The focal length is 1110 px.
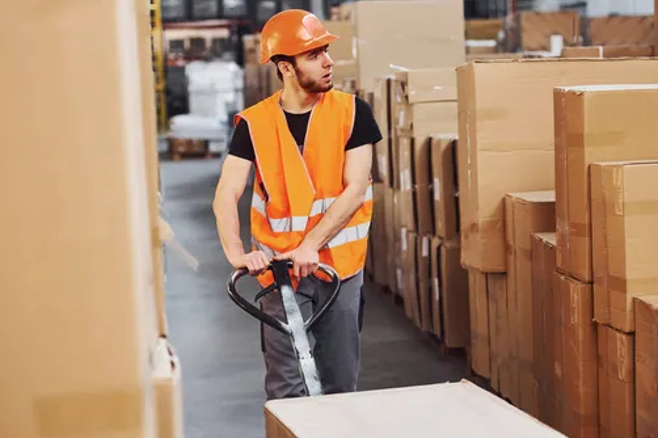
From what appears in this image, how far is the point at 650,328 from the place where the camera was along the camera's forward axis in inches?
127

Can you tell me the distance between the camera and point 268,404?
7.54 feet

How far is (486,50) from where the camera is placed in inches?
470

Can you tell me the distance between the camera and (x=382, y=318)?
23.5 feet

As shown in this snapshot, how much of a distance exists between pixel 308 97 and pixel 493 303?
5.89 feet

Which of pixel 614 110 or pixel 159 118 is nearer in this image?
pixel 614 110

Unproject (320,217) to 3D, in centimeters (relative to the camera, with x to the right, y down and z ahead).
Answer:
(-3, -1, 373)

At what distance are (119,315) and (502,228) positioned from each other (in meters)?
3.74

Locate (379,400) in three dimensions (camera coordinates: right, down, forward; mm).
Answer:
(104, 375, 2287)

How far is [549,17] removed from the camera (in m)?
13.4

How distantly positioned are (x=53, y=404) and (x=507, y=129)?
3689mm

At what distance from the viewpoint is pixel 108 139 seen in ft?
4.29

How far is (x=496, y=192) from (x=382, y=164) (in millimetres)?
2704

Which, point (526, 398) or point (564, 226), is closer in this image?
point (564, 226)

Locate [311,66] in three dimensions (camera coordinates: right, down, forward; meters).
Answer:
(-0.06, -0.50, 3.63)

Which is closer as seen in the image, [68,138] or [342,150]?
[68,138]

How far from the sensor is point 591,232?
3557mm

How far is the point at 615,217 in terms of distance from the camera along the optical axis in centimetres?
337

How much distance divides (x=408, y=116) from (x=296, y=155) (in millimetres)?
2781

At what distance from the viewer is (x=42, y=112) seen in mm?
1295

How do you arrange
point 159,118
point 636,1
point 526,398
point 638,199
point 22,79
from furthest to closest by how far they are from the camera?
point 159,118 > point 636,1 > point 526,398 > point 638,199 > point 22,79

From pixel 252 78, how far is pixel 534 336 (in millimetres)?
14135

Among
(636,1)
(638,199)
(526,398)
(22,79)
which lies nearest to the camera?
(22,79)
